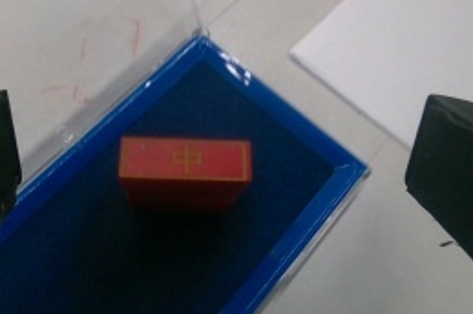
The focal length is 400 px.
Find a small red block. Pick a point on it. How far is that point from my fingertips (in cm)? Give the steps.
Where the fingertips would meet: pixel (203, 125), depth ≈ 10.8 cm
Small red block: pixel (187, 168), depth ≈ 9.6 cm
Ahead = object depth - fingertip depth = 9.6 - 10.8 = -1.2 cm
Right of the fingertips ≈ -0.5 cm
Down from the fingertips ≈ 1.1 cm
Total distance = sqrt(ahead^2 + right^2 + down^2) = sqrt((-1.2)^2 + (-0.5)^2 + 1.1^2) = 1.7 cm
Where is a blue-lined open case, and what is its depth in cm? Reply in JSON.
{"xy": [73, 287], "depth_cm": 12.6}
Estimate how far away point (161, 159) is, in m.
0.10
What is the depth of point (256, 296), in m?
0.12
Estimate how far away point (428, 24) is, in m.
0.19
